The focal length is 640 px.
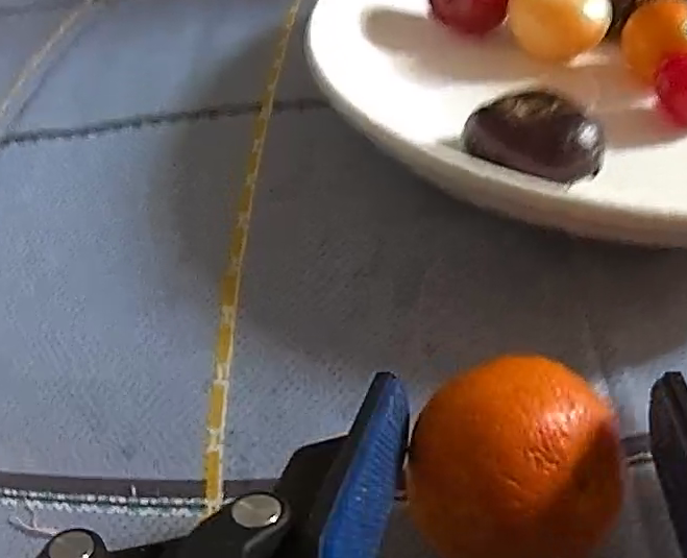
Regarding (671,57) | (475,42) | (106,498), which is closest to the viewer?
(106,498)

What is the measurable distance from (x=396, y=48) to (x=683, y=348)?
0.177 meters

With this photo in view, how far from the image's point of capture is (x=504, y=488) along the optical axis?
4.09 inches

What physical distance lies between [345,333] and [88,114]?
0.185 meters

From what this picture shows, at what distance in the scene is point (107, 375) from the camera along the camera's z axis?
0.605 feet

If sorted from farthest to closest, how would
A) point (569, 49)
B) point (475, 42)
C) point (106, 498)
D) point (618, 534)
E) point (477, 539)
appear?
point (475, 42) > point (569, 49) > point (106, 498) > point (618, 534) > point (477, 539)

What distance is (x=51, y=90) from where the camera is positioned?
0.307 meters

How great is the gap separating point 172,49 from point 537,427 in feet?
0.936

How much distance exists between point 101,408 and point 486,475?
4.70 inches

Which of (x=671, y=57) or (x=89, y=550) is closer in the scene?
(x=89, y=550)

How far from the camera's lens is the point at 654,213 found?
14.4 cm

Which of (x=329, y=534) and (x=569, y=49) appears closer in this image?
(x=329, y=534)

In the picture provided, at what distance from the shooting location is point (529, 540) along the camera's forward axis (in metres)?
0.103

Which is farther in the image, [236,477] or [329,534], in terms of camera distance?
[236,477]

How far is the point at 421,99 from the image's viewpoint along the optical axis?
0.241 meters

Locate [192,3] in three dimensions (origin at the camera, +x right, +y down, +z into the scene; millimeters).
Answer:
(-100, -161, 359)

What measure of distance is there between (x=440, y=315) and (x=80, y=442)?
11.2 cm

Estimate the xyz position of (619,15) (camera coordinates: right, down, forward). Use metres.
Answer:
(0.118, -0.119, 0.249)

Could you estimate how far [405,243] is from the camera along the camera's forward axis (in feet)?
0.667

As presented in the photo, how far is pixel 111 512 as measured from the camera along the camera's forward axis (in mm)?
155

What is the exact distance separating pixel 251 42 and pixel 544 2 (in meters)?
0.151

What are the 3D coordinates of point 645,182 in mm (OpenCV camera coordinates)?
(102, -33, 199)

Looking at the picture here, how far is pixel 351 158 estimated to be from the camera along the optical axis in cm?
23.7
